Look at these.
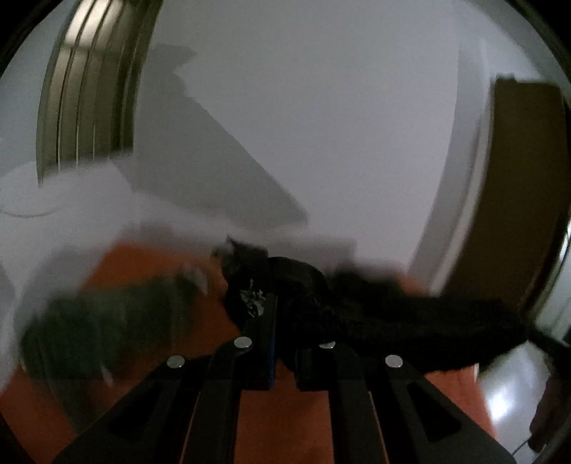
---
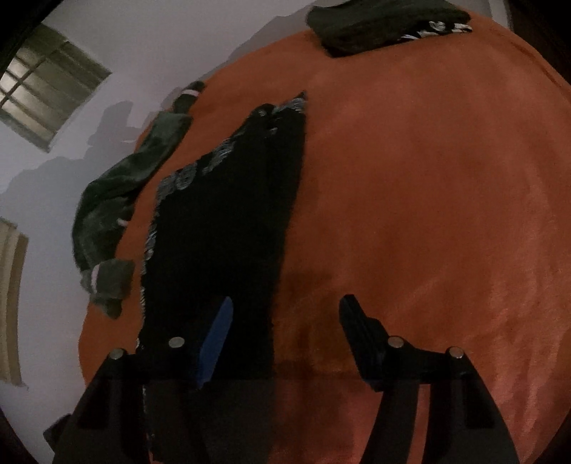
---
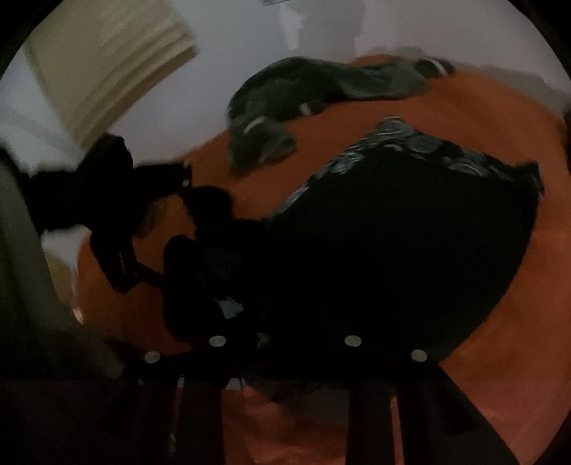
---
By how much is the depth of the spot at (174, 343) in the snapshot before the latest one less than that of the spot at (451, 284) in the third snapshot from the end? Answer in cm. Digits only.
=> 99.3
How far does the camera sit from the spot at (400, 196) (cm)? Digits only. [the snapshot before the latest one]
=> 16.2
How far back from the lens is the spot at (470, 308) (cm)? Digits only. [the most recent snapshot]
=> 13.6
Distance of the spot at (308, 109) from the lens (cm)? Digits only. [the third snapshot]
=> 53.6
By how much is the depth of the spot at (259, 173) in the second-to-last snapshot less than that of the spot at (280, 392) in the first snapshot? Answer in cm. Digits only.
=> 19.3
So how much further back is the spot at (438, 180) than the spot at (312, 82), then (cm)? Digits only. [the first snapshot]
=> 14.1
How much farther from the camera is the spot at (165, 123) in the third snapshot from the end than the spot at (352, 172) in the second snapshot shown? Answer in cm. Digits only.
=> 64.3
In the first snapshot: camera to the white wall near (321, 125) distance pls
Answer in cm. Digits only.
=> 83.7
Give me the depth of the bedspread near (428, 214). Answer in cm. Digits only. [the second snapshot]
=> 14.4
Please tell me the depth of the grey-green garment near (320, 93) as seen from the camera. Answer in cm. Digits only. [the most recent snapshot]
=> 51.2
